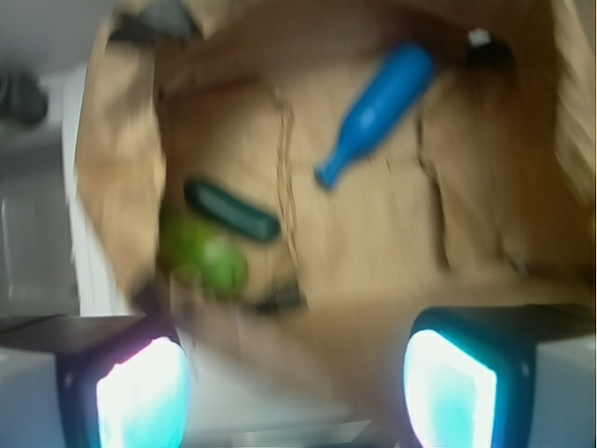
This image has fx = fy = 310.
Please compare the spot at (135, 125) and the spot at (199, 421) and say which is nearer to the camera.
spot at (135, 125)
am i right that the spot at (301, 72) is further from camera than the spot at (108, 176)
yes
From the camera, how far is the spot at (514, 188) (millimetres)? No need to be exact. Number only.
209
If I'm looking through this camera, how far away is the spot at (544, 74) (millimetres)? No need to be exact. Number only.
156
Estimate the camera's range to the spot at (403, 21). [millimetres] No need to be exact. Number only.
207
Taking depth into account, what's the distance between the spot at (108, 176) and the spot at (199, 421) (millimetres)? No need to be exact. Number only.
197
